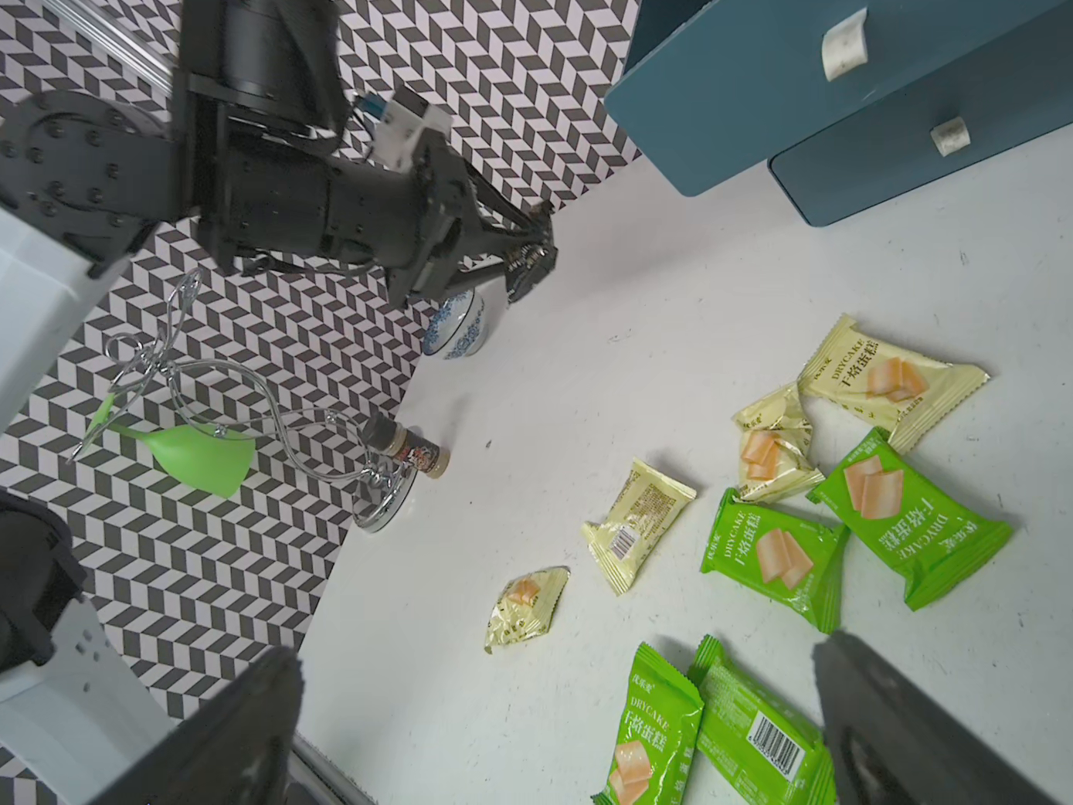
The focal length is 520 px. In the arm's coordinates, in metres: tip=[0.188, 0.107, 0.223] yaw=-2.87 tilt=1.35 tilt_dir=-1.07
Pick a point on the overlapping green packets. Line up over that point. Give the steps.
Overlapping green packets: pixel (654, 736)
Where the gripper would land: (919, 803)
Gap right in the image ≈ -0.104 m
Gap up in the image ≈ 0.032 m
Image right, in the arm's axes = (cos(yaw), sin(yaw)) = (cos(-2.87), sin(-2.87)) = (-0.963, -0.268)
Image up, in the arm's axes = (-sin(yaw), cos(yaw)) = (0.268, -0.963)
Move = gap right · image right + gap up · image up = -0.104 · (-0.963, -0.268) + 0.032 · (0.268, -0.963) = (0.109, -0.003) m
Target = tip + move = (0.188, 0.107) + (0.109, -0.003) = (0.297, 0.104) m
Distance to move = √(0.109² + (-0.003)²) = 0.109 m
Lined up to begin with (within 0.02 m)? 0.109 ≥ 0.02, so no
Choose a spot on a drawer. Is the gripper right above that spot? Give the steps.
Drawer: pixel (749, 103)
Where the gripper would land: (919, 803)
Gap right in the image ≈ 0.080 m (as if seen from straight overhead; perspective puts the point's pixel left of the landing spot)
Gap up in the image ≈ 0.196 m
Image right, in the arm's axes = (cos(yaw), sin(yaw)) = (cos(-2.87), sin(-2.87)) = (-0.963, -0.268)
Image up, in the arm's axes = (-sin(yaw), cos(yaw)) = (0.268, -0.963)
Move = gap right · image right + gap up · image up = 0.080 · (-0.963, -0.268) + 0.196 · (0.268, -0.963) = (-0.025, -0.210) m
Target = tip + move = (0.188, 0.107) + (-0.025, -0.210) = (0.163, -0.103) m
Distance to move = √((-0.025)² + (-0.210)²) = 0.211 m
Lined up (within 0.02 m)? 0.211 ≥ 0.02, so no
